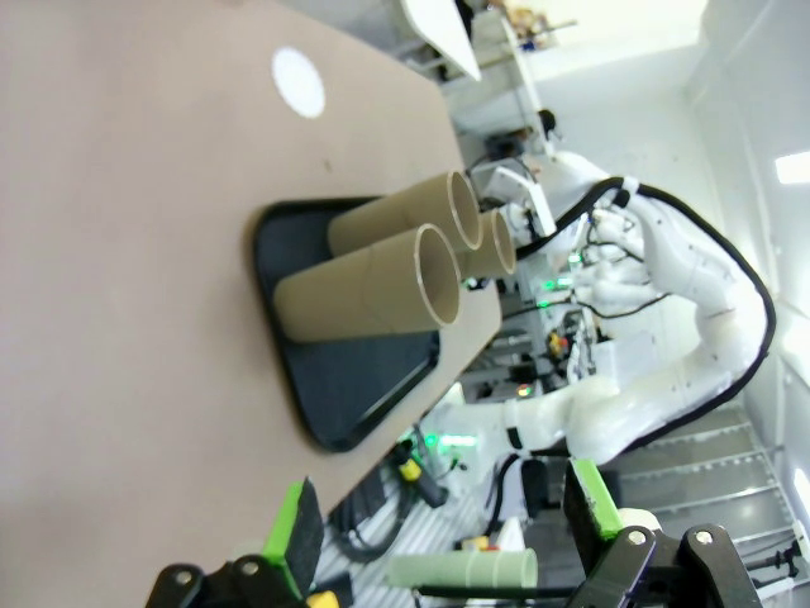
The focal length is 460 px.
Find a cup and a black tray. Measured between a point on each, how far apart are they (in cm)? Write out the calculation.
Cup: at (395, 285), depth ≈ 34.5 cm
Black tray: at (347, 383), depth ≈ 50.0 cm
Gap in the image plane ≈ 11.4 cm
Depth gap = 50.0 - 34.5 = 15.5 cm
Straight-line distance = sqrt(gap in the image plane^2 + depth gap^2) = sqrt(11.4^2 + 15.5^2) = 19.2 cm
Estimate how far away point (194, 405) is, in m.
0.325
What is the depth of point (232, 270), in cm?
38.4
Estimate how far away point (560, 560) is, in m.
3.331
